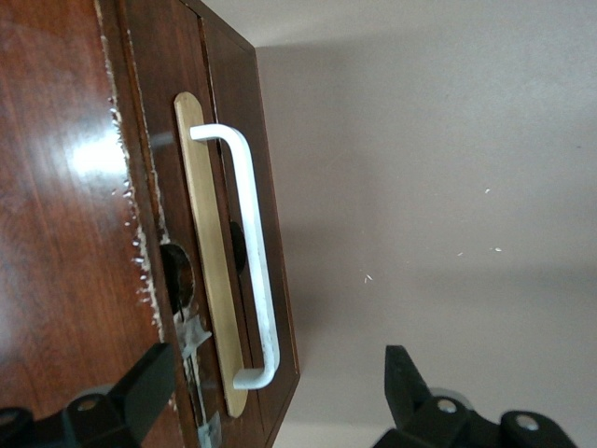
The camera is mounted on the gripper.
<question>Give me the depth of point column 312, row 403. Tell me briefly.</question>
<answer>401 mm, roughly.</answer>
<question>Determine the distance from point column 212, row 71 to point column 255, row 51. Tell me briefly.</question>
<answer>Somewhere around 116 mm.</answer>
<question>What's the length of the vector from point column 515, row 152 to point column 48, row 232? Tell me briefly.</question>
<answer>~346 mm</answer>
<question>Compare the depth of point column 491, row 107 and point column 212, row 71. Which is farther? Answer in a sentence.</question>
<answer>The farther one is point column 491, row 107.</answer>
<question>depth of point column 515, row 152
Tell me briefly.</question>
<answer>Somewhere near 312 mm.</answer>
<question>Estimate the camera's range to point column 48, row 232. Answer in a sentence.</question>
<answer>It's 178 mm away.</answer>
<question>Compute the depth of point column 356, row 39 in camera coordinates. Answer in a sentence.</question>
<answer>That's 326 mm.</answer>
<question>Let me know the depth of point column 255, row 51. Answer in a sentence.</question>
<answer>Point column 255, row 51 sits about 349 mm away.</answer>
